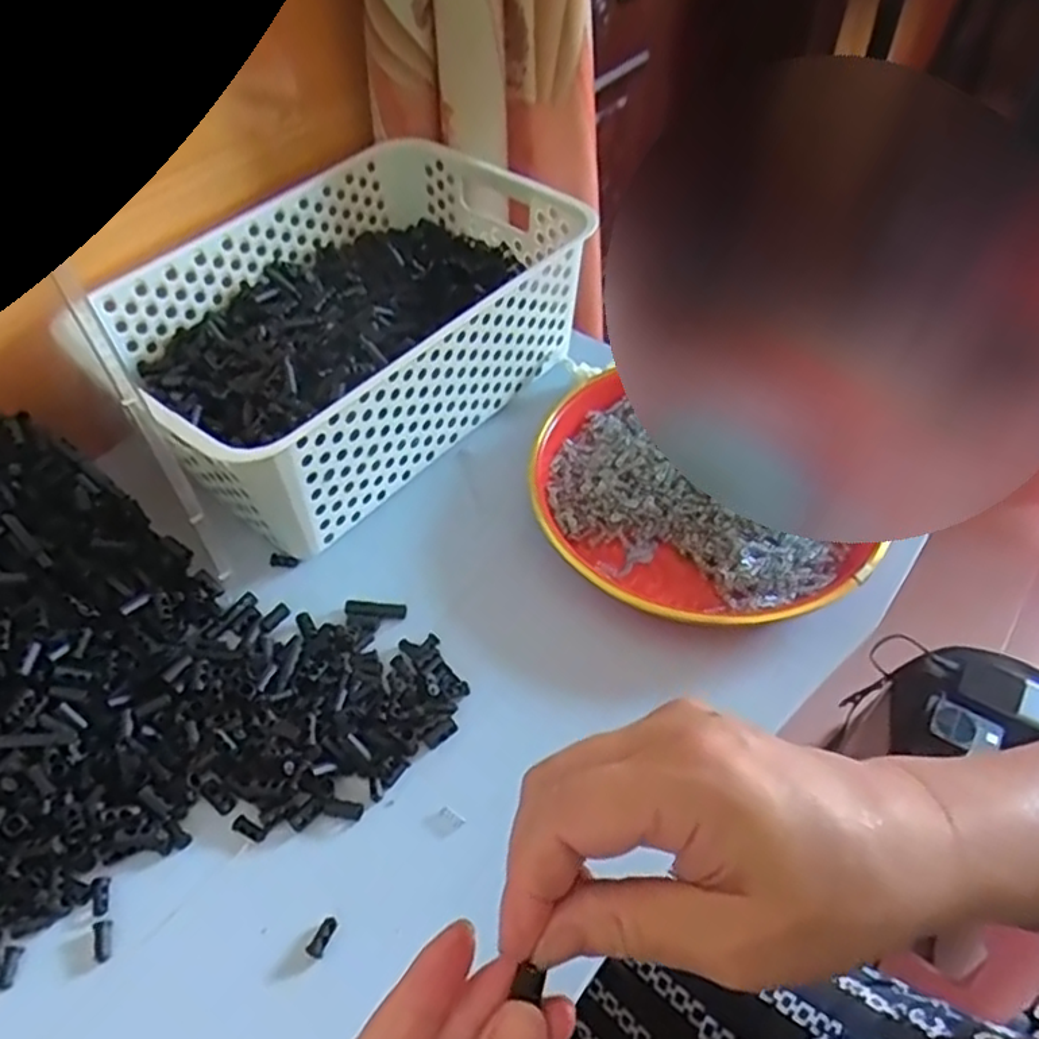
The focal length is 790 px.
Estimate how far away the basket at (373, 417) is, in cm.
54.3
